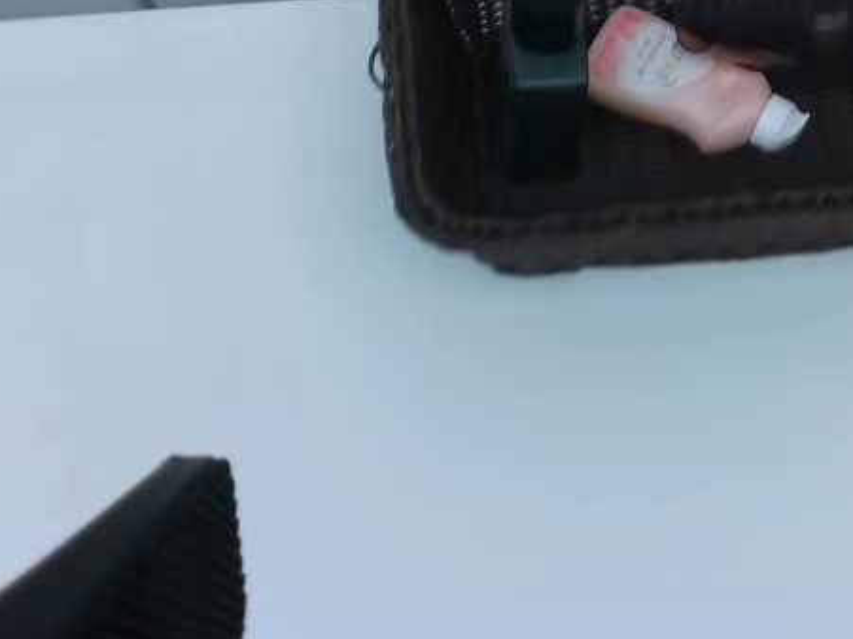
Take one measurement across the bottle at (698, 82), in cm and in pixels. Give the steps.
True size ≈ 4.4 cm
Opposite edges: (676, 129), (713, 54)
Size in pixels = √((713 − 676)² + (129 − 54)²) = 84 px
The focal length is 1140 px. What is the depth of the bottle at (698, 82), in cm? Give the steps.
Depth = focal length × true size / size in pixels = 1140 × 4.4 / 84 = 59.7 cm
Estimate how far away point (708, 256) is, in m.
0.57
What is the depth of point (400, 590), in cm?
51.2
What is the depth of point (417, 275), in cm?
57.9
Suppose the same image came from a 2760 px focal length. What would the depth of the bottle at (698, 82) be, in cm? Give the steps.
Depth = focal length × true size / size in pixels = 2760 × 4.4 / 84 = 144.6 cm
